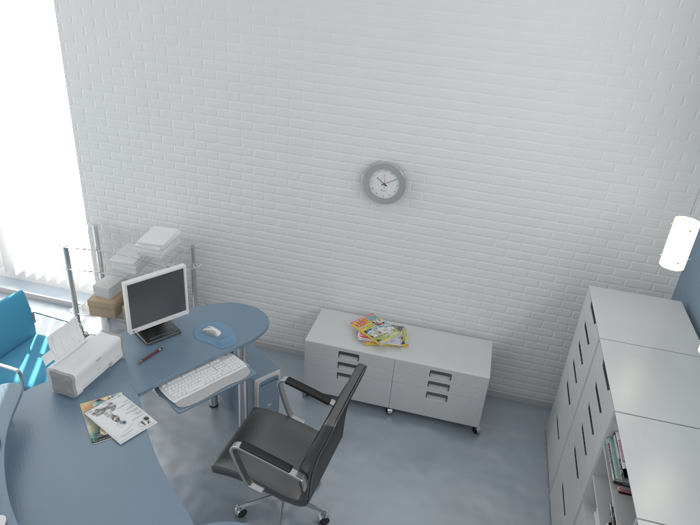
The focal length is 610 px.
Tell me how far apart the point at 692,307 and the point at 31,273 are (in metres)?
4.97

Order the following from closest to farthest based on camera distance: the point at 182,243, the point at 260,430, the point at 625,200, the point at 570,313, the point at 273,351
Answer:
the point at 260,430
the point at 625,200
the point at 570,313
the point at 182,243
the point at 273,351

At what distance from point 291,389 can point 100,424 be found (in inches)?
65.4

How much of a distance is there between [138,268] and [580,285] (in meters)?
3.01

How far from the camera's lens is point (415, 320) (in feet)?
14.2

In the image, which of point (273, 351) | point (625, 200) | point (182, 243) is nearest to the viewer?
point (625, 200)

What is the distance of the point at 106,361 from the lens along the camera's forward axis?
10.5 ft

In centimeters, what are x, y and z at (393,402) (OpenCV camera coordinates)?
(30, 96, 413)

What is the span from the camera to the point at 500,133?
3611mm

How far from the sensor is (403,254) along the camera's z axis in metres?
4.13

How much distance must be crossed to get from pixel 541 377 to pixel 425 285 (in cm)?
107

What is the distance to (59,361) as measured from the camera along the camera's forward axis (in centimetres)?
307

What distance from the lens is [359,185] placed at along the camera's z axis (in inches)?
157

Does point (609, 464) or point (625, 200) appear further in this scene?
point (625, 200)

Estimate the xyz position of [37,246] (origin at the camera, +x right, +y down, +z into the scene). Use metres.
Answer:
(-2.59, -0.13, 5.03)

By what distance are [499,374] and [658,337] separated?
4.50ft

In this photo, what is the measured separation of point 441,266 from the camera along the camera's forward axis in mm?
4099

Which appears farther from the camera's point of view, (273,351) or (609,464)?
(273,351)

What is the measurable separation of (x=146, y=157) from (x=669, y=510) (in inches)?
146

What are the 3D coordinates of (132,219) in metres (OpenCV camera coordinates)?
(-1.63, -0.32, 4.54)

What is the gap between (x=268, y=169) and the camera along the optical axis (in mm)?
4085

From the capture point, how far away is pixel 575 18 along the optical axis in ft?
10.6

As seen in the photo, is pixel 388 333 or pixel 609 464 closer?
pixel 609 464
